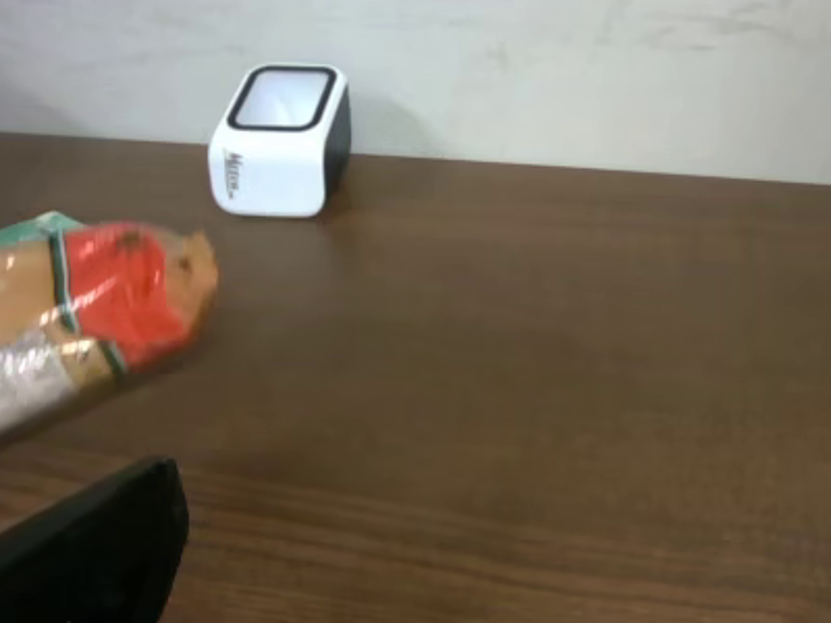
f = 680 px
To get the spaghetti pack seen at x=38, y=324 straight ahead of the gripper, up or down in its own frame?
down
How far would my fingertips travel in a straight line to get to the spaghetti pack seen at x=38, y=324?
29.3 cm
